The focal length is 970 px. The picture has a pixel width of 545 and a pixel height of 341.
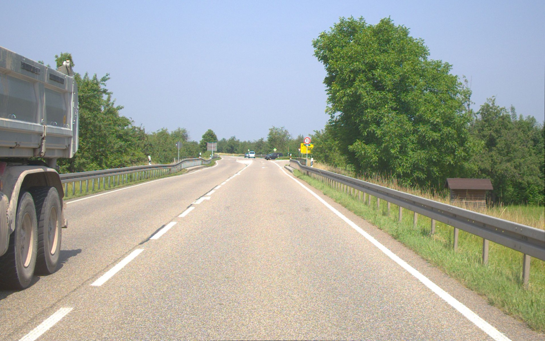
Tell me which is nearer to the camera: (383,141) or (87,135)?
(87,135)

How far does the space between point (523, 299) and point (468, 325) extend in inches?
42.1

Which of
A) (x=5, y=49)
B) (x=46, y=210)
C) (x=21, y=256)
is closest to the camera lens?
(x=5, y=49)

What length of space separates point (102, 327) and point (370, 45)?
1871 inches

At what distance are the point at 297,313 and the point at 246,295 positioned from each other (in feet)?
3.89

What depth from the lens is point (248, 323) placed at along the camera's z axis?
28.3ft

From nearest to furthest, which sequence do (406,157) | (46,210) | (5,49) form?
1. (5,49)
2. (46,210)
3. (406,157)

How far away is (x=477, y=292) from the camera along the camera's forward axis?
10.8 m

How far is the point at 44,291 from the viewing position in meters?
10.4

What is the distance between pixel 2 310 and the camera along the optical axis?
30.1 feet

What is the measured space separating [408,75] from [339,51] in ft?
15.4

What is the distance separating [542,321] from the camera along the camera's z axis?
8.70 m

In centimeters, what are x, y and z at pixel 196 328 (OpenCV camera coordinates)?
(-65, 139, 840)

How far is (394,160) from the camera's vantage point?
54.6m

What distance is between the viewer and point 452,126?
53856mm

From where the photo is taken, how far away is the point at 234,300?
9973 millimetres

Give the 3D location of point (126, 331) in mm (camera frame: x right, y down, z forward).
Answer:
(-1213, 1369, 8169)

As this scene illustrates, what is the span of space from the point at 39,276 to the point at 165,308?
2627 millimetres

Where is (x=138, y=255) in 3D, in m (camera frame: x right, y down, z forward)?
(-1.92, 1.27, 14.14)

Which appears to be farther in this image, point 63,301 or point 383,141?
point 383,141

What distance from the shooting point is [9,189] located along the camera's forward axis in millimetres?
9753

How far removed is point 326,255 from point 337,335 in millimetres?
6163

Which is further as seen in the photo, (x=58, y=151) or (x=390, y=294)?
(x=58, y=151)
